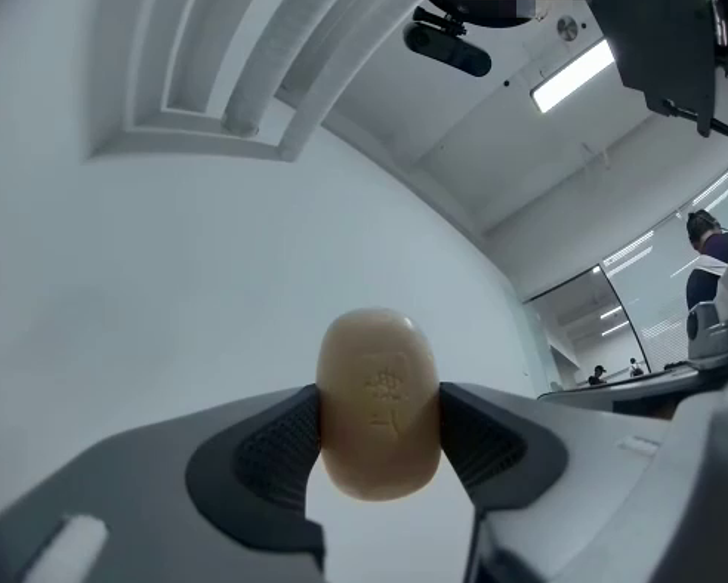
<question>Looking at this photo, what's the depth of the spot at 435,265?</question>
<answer>about 112.6 centimetres</answer>
<question>Tell me the distance between the spot at 241,255 and the spot at 552,259.</question>
<answer>about 297.4 centimetres</answer>
<question>How much further from the lens than the spot at 238,391 is the spot at 557,216?</question>
<answer>about 174.0 centimetres</answer>
<question>the spot at 477,234 further from lens than the spot at 552,259</question>
<answer>yes</answer>
